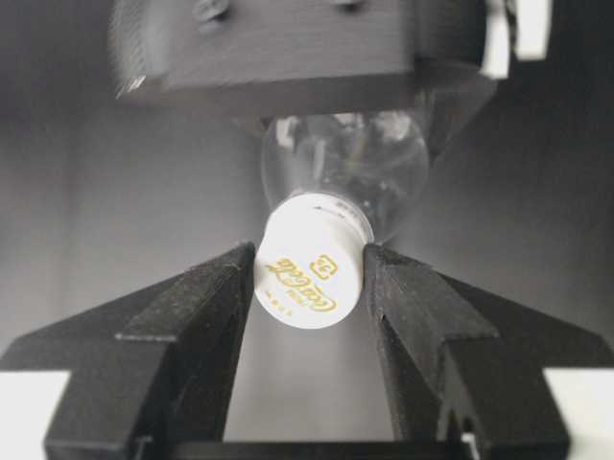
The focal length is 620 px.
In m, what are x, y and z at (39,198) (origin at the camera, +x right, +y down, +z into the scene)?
(-0.165, -0.025, 0.391)

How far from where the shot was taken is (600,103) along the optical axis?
1.025 feet

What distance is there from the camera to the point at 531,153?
0.328 m

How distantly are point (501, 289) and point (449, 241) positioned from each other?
43 millimetres

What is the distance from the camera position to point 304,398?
1.325 feet

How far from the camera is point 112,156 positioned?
0.370 metres

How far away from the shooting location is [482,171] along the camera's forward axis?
1.101ft

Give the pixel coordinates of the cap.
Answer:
(309,261)

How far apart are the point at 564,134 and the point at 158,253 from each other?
0.800 feet

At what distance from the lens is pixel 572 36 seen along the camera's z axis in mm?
303

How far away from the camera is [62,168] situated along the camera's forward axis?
1.245ft

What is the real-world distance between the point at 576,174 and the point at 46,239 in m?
0.320

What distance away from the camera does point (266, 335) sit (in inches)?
15.38

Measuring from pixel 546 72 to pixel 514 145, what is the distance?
39 millimetres

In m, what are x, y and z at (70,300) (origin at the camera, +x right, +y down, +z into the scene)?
(-0.156, 0.041, 0.418)
